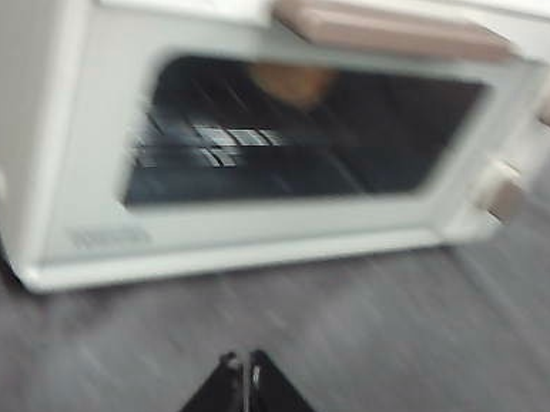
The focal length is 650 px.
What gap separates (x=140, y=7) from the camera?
23.8 centimetres

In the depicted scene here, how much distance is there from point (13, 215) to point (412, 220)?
0.882 ft

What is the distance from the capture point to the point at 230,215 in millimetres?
353

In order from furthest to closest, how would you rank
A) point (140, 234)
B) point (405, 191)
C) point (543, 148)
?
point (543, 148) → point (405, 191) → point (140, 234)

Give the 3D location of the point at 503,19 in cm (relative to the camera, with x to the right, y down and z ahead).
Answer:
(12.0, -9.8, 34.9)

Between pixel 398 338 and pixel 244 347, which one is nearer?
pixel 244 347

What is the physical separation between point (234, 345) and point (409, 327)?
136 millimetres

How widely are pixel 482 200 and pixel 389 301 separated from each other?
10.1cm

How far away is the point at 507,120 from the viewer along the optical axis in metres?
0.42

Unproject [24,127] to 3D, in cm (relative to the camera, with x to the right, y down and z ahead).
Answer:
(-10.8, -3.4, 27.7)

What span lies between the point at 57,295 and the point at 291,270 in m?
0.16

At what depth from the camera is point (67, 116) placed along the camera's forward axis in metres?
0.26

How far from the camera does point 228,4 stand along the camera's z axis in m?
0.26

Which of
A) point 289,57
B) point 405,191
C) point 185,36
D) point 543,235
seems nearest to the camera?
point 185,36

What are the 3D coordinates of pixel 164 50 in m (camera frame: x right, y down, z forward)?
(-0.044, -0.062, 0.257)

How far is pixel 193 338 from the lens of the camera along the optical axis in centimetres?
36.0

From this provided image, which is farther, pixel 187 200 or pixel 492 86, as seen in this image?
pixel 492 86

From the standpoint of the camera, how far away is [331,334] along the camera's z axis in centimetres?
40.6

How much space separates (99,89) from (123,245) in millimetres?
98

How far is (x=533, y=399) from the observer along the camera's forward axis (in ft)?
1.42

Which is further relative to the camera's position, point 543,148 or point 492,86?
point 543,148

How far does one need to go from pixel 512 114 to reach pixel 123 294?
26.8 cm

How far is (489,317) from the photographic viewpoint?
489 millimetres
